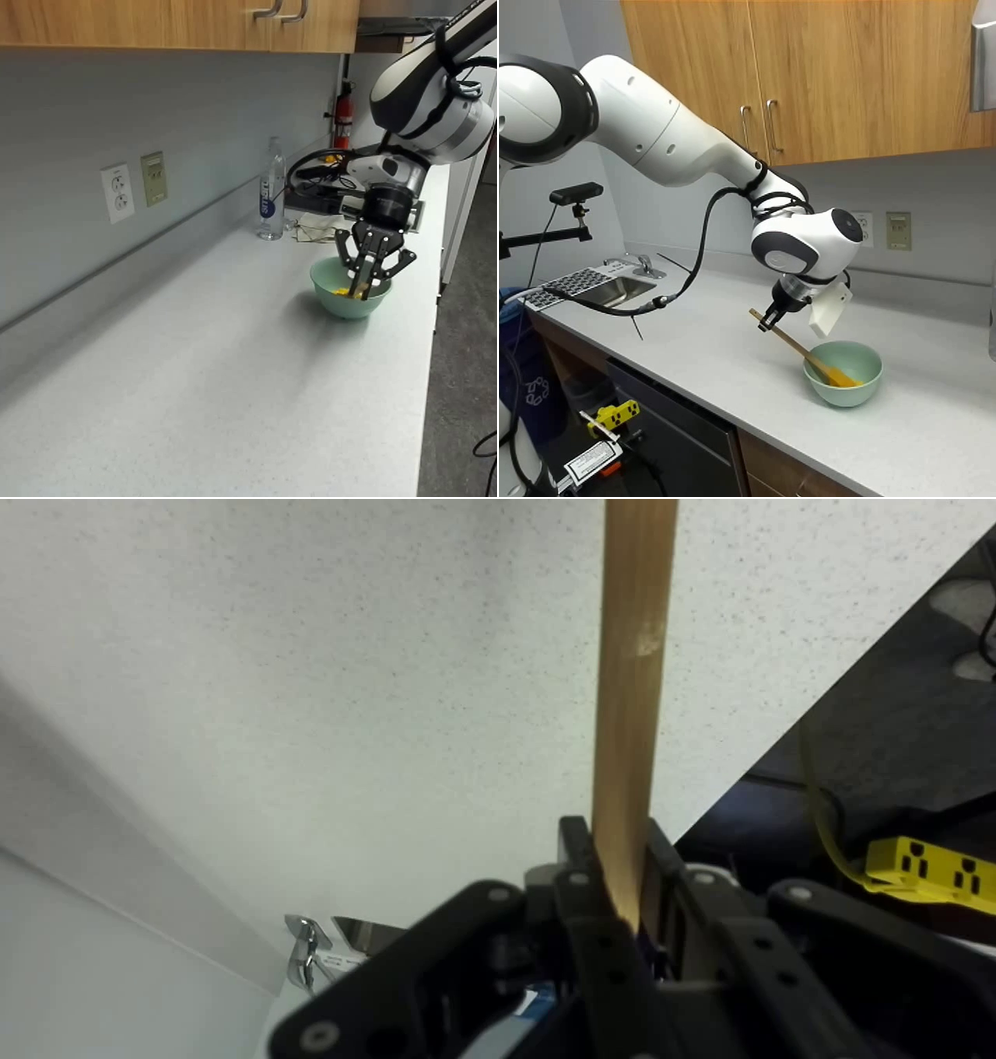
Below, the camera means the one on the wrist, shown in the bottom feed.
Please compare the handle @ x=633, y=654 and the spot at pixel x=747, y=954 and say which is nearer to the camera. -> the spot at pixel x=747, y=954
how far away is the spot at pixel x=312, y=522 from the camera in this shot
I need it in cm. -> about 26.9cm
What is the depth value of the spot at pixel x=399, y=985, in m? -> about 0.094m
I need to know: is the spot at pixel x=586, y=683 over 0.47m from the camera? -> no
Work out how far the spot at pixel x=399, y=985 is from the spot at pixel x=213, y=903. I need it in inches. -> about 38.6in
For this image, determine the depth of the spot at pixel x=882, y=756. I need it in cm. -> about 153.7cm
